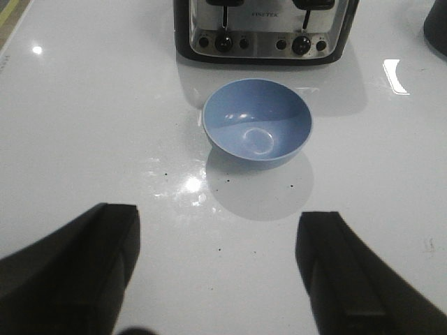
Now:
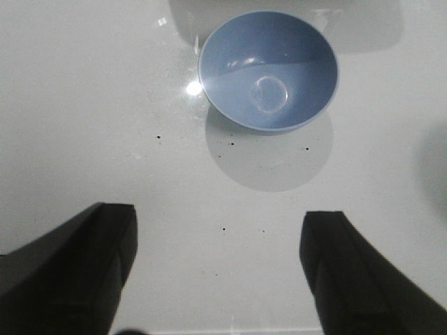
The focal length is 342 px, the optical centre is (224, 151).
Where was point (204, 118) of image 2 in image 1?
[204, 161]
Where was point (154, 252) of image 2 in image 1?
[156, 270]
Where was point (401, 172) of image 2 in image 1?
[374, 206]
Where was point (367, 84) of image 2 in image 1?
[340, 137]
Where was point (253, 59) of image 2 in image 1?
[245, 115]
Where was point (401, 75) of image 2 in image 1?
[367, 131]
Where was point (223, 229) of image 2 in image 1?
[219, 249]
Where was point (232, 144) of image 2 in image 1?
[228, 180]
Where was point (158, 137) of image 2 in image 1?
[166, 174]
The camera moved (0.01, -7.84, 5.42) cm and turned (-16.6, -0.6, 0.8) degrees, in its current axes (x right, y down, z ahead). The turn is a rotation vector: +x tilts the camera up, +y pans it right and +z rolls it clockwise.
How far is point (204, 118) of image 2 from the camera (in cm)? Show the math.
In image 1: (204, 161)
Lens distortion: small
Corrected for the turn = (204, 161) rotated by (16.6, 0.6, -0.8) degrees = (206, 60)
Shift in y = 60 - 118 = -58 px
Pixels from centre = 60 - 151 = -91 px
Depth = (focal length × move down - pixels from centre × move ahead) / shift = (342 × (-7.84) - (-91) × 5.42) / (-58) = (-2681.28 - (-493.22)) / (-58) = -2188.06 / (-58) = 37.7 cm
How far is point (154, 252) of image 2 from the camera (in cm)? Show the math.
In image 1: (156, 270)
Lens distortion: small
Corrected for the turn = (156, 270) rotated by (16.6, 0.6, -0.8) degrees = (164, 167)
Shift in y = 167 - 252 = -85 px
Pixels from centre = 167 - 151 = 16 px
Depth = (focal length × move down - pixels from centre × move ahead) / shift = (342 × (-7.84) - 16 × 5.42) / (-85) = (-2681.28 - 86.72) / (-85) = -2768 / (-85) = 32.6 cm
